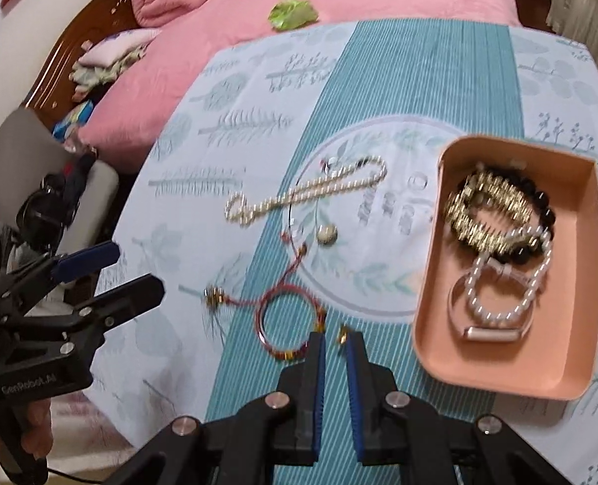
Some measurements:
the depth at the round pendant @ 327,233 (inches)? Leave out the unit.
10.1
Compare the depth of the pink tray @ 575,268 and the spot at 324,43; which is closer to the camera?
pink tray @ 575,268
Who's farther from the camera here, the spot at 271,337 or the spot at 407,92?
spot at 407,92
